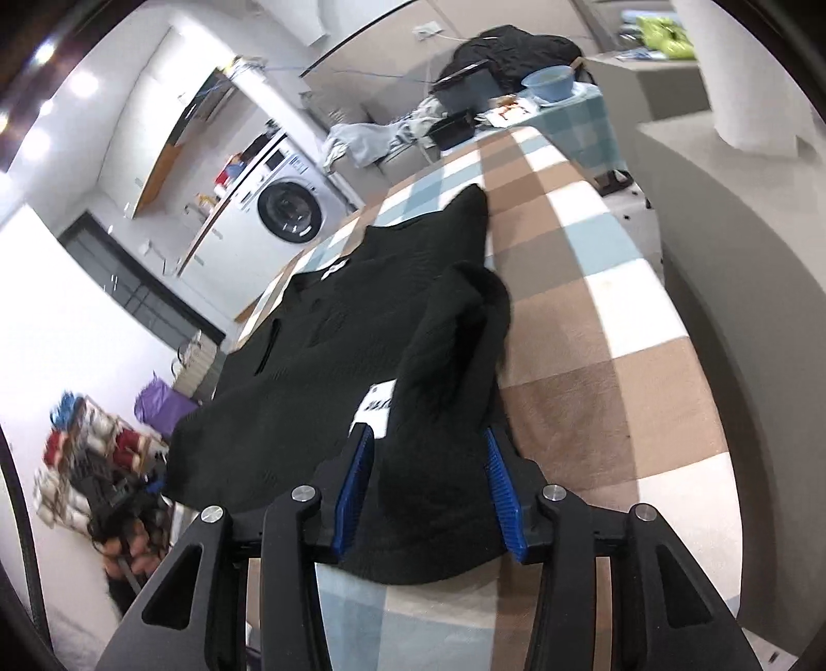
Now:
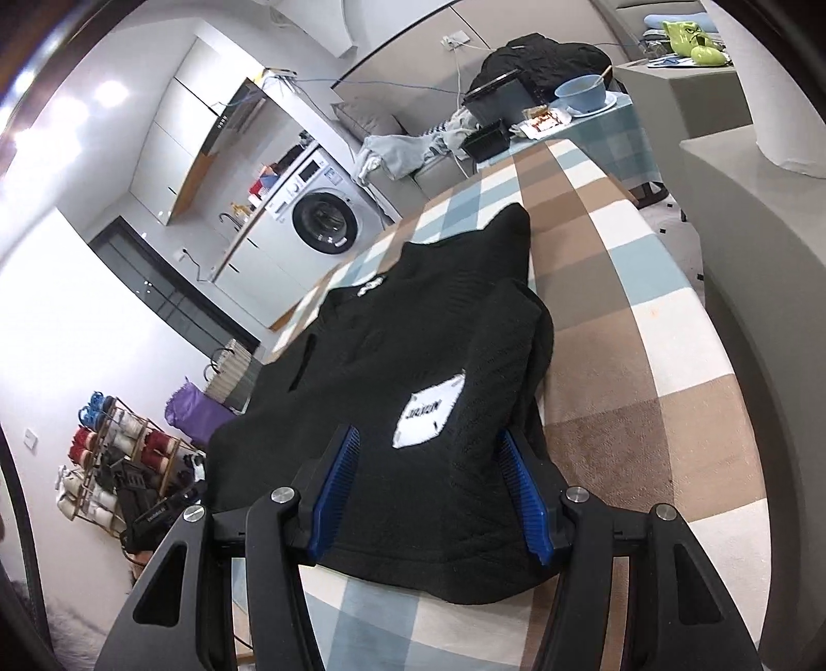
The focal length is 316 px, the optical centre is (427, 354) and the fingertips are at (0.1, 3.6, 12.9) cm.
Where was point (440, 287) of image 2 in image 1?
[401, 267]
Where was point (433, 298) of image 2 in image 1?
[391, 277]
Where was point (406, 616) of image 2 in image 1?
[377, 600]
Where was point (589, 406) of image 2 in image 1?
[545, 369]
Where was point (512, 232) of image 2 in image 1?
[471, 212]
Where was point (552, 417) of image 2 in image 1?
[509, 381]
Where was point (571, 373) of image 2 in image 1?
[527, 340]
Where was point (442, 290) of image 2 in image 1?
[399, 269]
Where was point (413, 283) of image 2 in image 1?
[375, 264]
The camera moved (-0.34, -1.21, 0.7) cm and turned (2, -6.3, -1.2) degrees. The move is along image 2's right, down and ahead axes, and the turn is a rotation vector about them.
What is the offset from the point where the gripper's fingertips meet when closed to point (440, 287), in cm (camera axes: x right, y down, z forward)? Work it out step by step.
Match in image 1: (401, 267)
Lens distortion: too large to triangulate
Estimated depth ~ 29.3 cm
Right of the camera ~ 1.2 cm
Down from the camera ~ -6.4 cm
Offset = (right, down, depth) - fingertips = (1.2, -6.4, 29.3) - (0.1, 3.6, 12.9) = (1.1, -10.0, 16.4) cm
Would the fingertips close on that exact spot? no
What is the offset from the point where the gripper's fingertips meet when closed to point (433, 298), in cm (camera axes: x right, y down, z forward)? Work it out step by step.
Match in image 1: (391, 277)
Lens distortion: too large to triangulate
Estimated depth ~ 29.0 cm
Right of the camera = (x - centre x) * depth / focal length = (433 - 427) * 29.0 / 316 = 0.6 cm
Down from the camera = (y - centre y) * depth / focal length = (298 - 354) * 29.0 / 316 = -5.1 cm
Offset = (right, down, depth) - fingertips = (0.6, -5.1, 29.0) - (0.1, 3.6, 12.9) = (0.5, -8.7, 16.1) cm
Would the fingertips close on that exact spot? no
